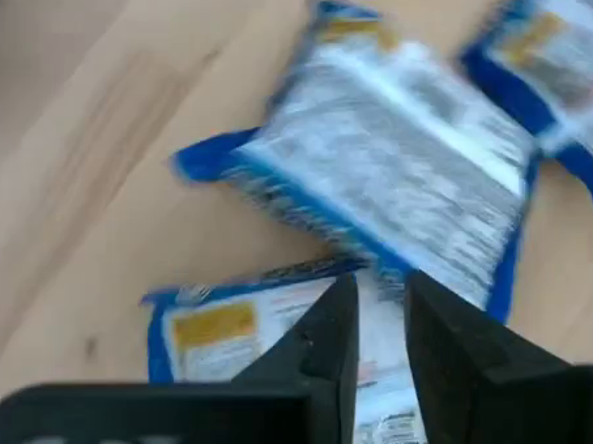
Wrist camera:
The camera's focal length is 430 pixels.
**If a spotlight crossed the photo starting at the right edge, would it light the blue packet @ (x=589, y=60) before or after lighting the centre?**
before

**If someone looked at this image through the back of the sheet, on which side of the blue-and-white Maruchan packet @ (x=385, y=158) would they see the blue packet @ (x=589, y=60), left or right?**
left

